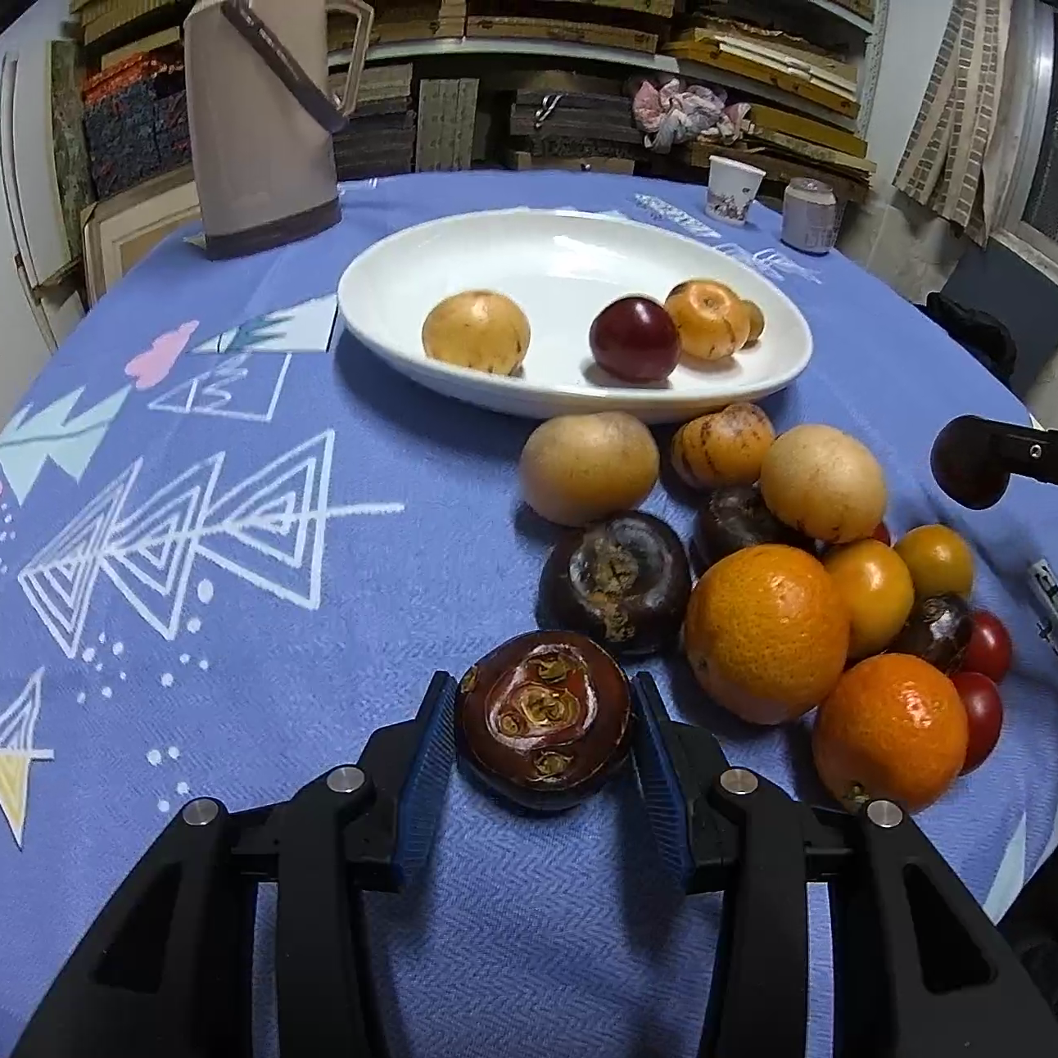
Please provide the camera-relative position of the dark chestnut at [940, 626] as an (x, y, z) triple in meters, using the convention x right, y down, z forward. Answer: 0.121, 0.021, 0.118
